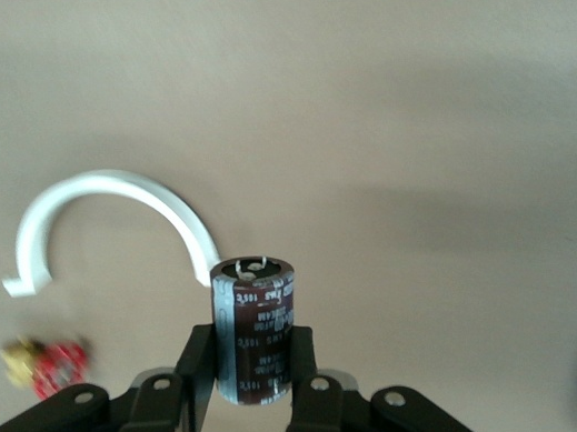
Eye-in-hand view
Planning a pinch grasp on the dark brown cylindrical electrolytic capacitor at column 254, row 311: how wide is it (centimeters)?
I'd estimate 2.5 cm.

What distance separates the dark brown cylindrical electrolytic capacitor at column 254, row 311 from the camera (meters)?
Its depth is about 0.140 m.

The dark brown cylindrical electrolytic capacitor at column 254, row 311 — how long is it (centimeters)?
About 5.1 cm.

